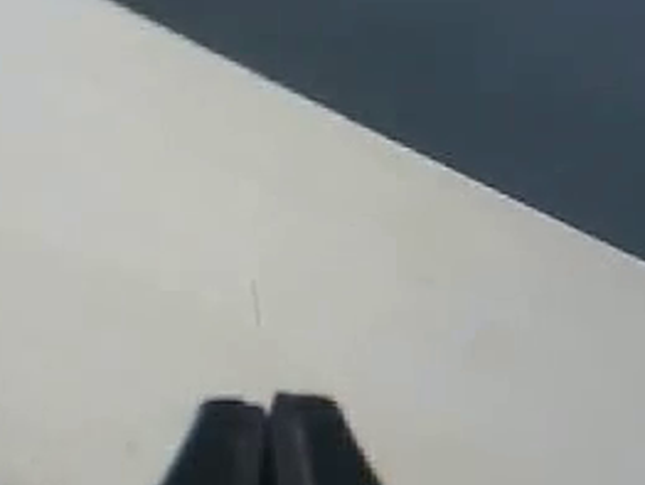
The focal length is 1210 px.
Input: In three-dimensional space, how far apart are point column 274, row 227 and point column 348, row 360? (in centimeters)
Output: Close to 7.8 cm.
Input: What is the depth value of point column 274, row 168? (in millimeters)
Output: Point column 274, row 168 sits about 637 mm away.
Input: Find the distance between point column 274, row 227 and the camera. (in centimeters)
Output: 61.5 cm from the camera.
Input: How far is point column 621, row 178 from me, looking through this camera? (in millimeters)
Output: Point column 621, row 178 sits about 1047 mm away.
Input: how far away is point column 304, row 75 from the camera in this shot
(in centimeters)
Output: Roughly 106.6 cm from the viewpoint.
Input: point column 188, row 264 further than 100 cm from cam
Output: Nope.
